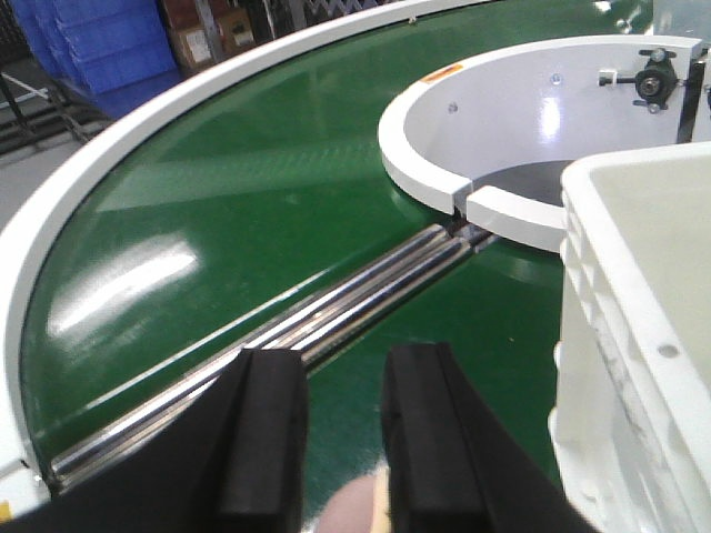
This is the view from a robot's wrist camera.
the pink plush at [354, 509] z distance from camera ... 326 millimeters
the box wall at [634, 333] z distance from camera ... 202 millimeters
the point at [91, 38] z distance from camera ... 2554 millimeters
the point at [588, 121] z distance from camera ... 1003 millimeters
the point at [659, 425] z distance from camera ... 195 millimeters
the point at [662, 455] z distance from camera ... 194 millimeters
